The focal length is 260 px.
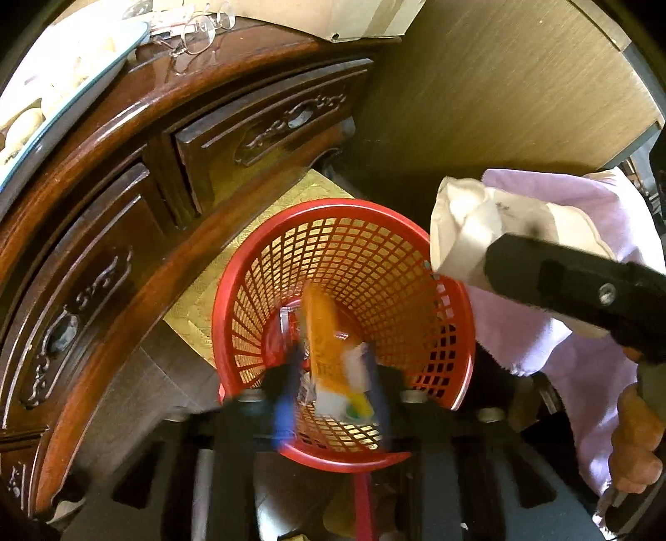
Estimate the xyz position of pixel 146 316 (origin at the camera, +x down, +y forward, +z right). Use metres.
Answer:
(0.043, 0.267, -0.245)

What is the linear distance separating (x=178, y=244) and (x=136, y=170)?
0.125 m

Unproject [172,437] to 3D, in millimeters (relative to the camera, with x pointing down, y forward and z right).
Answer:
(46, 54, -48)

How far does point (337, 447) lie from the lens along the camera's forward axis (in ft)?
0.536

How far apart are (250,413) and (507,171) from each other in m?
0.303

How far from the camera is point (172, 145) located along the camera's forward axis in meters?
0.155

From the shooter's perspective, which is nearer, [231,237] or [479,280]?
[479,280]

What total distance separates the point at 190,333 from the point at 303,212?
24.7 centimetres

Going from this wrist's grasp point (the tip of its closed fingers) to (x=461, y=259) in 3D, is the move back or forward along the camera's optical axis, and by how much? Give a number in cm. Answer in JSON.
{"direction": "back", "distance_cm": 4.8}

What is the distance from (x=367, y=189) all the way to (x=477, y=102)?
36.3 cm

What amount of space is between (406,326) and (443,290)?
6.8 centimetres

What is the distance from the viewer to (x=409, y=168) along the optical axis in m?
0.502

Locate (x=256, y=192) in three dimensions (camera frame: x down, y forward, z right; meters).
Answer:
(-0.124, 0.327, -0.108)

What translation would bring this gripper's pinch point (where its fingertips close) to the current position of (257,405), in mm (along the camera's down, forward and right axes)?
(5, -56, -25)

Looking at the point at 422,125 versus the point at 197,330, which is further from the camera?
the point at 422,125

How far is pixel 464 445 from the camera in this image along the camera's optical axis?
5.8 cm

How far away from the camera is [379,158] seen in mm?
526

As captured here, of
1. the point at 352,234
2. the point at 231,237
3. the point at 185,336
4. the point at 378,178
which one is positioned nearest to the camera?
the point at 352,234

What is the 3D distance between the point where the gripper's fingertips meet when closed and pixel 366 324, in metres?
0.211

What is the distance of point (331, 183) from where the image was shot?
0.444 meters

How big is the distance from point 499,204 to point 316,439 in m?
0.192

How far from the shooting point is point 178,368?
0.436 m

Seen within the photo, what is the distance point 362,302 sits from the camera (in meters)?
0.328

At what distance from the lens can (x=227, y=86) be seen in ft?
0.483

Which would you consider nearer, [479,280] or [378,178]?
[479,280]

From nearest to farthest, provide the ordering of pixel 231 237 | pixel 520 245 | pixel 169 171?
pixel 520 245
pixel 169 171
pixel 231 237

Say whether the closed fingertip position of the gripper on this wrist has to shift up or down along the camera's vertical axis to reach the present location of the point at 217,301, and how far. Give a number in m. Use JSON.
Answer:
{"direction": "up", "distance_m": 0.022}
